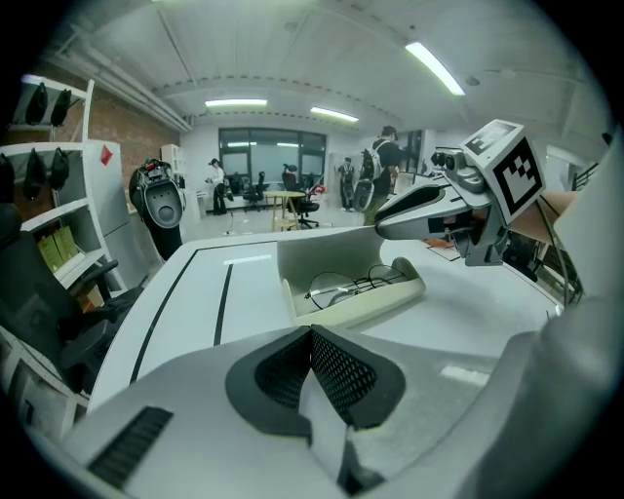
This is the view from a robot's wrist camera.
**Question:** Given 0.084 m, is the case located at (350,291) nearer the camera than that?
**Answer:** no

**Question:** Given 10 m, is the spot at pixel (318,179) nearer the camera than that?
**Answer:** yes

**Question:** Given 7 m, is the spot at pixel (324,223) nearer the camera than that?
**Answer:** yes

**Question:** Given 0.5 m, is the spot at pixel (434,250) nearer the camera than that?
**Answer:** yes

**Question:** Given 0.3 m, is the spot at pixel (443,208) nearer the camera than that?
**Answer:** yes

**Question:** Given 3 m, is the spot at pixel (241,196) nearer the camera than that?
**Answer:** no

